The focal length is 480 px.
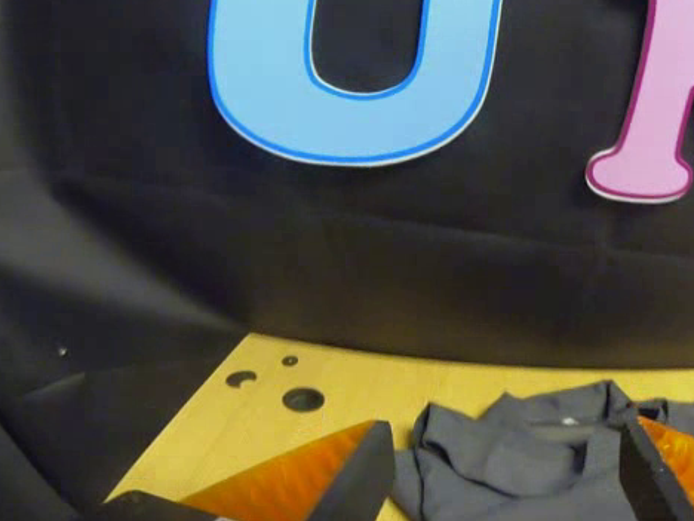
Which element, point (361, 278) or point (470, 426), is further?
point (361, 278)

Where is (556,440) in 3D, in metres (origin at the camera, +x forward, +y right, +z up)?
(0.456, 0.214, -0.233)

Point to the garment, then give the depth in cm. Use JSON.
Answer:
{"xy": [542, 495], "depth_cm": 39.2}

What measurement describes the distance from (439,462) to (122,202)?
20.53 inches

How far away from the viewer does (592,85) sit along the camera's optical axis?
1.154ft

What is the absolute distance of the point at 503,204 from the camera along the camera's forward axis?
0.44 metres

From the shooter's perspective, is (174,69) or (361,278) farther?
(361,278)

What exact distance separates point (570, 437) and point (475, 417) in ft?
0.39

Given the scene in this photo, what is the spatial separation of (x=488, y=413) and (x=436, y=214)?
270 mm

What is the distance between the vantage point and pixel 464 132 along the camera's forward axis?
16.26 inches

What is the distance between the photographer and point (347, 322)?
633 millimetres

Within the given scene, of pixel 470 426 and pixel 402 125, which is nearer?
pixel 402 125

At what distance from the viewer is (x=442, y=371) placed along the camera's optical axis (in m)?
0.64

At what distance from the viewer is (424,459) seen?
458 millimetres

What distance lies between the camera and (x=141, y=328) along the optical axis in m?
0.68

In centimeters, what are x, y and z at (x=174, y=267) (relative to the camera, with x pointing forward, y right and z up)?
(64.3, -24.8, -1.6)

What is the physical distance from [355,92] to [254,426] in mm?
436

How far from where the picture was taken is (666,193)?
37.8cm
